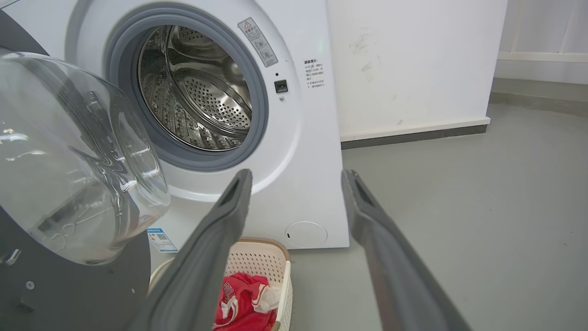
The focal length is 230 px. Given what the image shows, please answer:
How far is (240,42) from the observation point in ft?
1.30

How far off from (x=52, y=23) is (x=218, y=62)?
449 millimetres

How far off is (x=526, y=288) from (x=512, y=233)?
0.17 metres

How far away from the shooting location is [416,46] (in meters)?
0.87

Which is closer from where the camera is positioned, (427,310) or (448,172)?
(427,310)

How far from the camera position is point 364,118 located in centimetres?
104.4

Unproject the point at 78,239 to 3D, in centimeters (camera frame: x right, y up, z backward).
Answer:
(-22.6, -8.1, -23.1)

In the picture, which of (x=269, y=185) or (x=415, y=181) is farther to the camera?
(x=415, y=181)

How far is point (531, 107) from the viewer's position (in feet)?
3.70

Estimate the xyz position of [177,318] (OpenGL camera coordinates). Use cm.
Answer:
(-2.7, -3.7, -5.3)

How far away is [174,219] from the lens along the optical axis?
64.2 cm

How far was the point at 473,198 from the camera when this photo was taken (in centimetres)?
72.6

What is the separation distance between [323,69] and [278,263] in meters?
0.46

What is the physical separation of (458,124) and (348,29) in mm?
646

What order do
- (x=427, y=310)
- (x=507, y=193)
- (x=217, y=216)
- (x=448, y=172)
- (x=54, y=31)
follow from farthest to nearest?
(x=448, y=172) → (x=507, y=193) → (x=54, y=31) → (x=217, y=216) → (x=427, y=310)

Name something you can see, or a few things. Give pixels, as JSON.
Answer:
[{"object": "clear glass bowl", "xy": [69, 161]}]

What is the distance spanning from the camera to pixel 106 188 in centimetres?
26.2

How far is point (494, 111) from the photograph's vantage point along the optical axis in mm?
1161
